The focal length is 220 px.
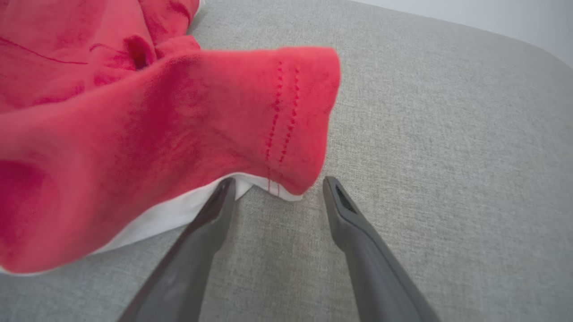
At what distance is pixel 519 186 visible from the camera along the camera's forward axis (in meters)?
0.131

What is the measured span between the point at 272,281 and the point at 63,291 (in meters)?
0.097

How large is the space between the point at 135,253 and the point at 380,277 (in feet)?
0.354

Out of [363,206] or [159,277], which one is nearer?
[159,277]

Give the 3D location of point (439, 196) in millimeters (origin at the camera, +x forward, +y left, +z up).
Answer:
(123, -87, -10)

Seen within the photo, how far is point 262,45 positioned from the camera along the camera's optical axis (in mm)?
180

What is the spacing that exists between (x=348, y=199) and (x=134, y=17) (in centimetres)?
14.0

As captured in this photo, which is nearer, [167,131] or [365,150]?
[167,131]

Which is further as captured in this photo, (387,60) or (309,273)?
(387,60)

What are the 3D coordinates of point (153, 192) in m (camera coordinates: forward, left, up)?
(0.096, 0.059, -0.006)

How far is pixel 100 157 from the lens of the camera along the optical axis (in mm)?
72

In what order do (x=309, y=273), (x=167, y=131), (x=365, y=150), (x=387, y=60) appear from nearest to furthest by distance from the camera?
(x=167, y=131), (x=309, y=273), (x=365, y=150), (x=387, y=60)

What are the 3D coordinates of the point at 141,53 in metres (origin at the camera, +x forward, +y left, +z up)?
(0.102, 0.069, 0.060)

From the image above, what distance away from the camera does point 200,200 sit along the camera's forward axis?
4.22 inches

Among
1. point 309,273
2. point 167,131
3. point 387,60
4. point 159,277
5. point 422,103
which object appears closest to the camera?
point 159,277

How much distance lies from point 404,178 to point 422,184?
0.011m

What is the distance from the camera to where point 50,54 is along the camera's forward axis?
0.127 meters

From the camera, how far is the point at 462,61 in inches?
7.92

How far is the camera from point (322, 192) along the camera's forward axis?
0.393 ft

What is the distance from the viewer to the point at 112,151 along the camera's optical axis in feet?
0.240

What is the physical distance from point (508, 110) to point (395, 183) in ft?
0.446

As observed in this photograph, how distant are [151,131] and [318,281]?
0.309 ft

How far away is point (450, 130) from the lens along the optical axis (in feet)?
0.485
